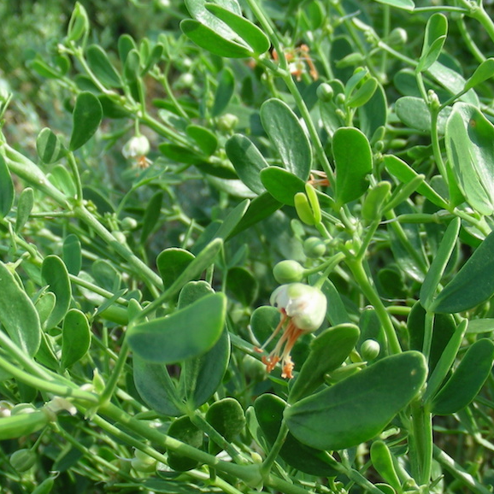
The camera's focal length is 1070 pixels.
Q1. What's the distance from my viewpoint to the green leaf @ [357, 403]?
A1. About 20.8cm from the camera.

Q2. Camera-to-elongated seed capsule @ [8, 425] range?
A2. Close to 19.6cm.

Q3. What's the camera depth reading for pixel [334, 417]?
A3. I'd say 21.0cm.

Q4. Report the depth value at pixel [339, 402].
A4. It's roughly 21.0cm from the lens.

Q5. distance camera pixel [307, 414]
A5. About 21.5cm.

